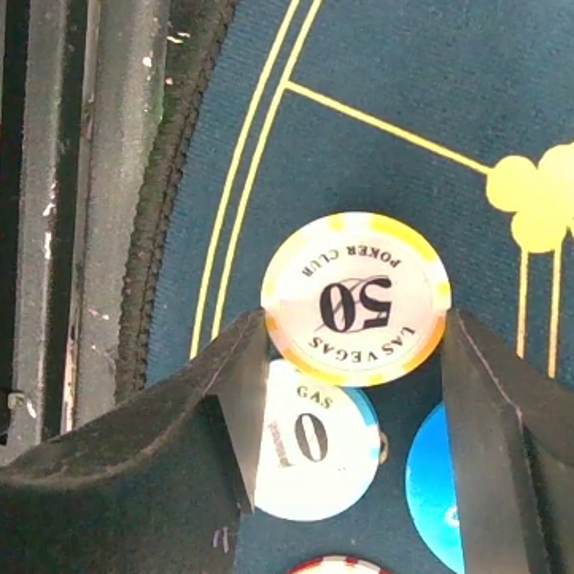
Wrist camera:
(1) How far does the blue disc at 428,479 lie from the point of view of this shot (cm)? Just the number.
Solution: 15.7
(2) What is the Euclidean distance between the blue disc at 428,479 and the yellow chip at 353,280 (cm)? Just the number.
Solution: 5.1
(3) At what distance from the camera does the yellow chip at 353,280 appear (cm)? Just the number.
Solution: 14.5
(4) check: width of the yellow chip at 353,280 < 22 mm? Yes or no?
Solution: no
